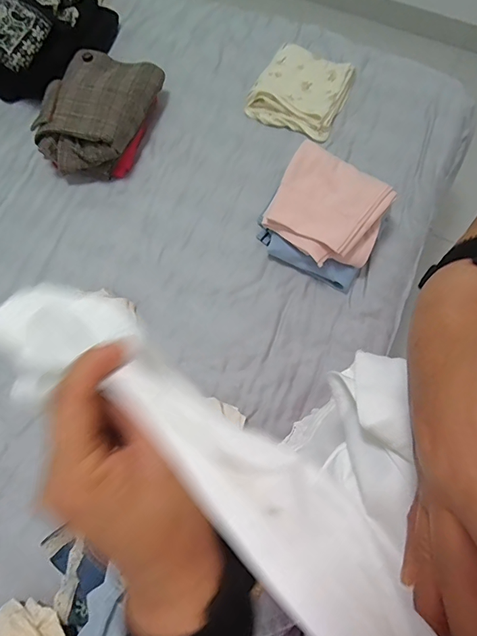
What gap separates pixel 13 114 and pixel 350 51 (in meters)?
0.802

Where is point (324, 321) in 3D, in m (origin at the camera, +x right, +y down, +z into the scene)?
(0.167, 0.006, 0.800)

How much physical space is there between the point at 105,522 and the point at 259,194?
2.598ft

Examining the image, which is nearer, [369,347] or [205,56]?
[369,347]

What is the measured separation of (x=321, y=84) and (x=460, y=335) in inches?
36.98

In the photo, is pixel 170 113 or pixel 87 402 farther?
pixel 170 113

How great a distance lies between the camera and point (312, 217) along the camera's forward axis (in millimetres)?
768

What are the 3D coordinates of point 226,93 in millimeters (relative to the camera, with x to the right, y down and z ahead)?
(-30, -537, 986)

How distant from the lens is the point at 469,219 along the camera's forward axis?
57.59 inches

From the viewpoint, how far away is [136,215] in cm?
88.0

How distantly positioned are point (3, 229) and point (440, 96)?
100.4 cm

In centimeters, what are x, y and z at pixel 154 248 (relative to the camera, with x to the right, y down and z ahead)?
(-17.5, -14.4, 85.7)

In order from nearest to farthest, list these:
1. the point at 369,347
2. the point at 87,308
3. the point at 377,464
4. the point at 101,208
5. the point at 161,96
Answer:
the point at 377,464
the point at 87,308
the point at 369,347
the point at 101,208
the point at 161,96

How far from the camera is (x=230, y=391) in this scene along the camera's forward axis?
74.1 centimetres

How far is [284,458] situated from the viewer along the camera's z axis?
0.191m

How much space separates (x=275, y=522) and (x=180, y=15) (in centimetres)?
127.7

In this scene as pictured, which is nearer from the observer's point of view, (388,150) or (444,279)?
(444,279)

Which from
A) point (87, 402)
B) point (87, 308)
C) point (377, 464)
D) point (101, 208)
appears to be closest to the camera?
point (87, 402)

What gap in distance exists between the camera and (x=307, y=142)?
783 millimetres

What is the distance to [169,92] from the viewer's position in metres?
0.976

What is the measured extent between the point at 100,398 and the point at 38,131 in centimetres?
83.3

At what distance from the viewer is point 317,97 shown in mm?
936

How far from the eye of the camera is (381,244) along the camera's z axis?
2.796 ft
